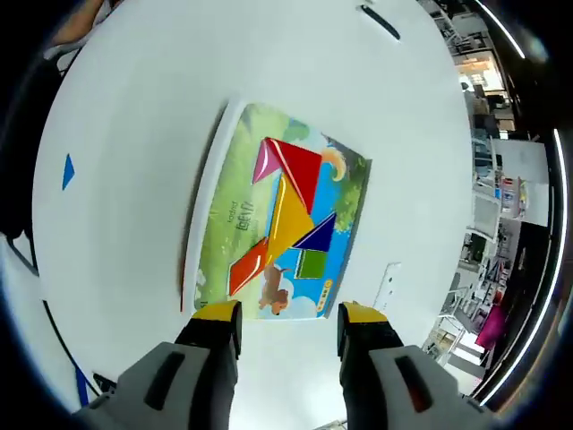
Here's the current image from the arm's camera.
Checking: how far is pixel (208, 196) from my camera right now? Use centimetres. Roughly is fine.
around 14 centimetres
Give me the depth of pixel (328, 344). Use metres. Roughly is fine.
around 0.27 metres
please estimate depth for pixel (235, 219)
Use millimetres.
around 156 millimetres
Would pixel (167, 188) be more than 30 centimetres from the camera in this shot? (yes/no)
no
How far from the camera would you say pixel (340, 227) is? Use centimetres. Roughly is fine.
around 20 centimetres
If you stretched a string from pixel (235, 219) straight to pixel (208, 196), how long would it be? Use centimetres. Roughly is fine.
around 3 centimetres
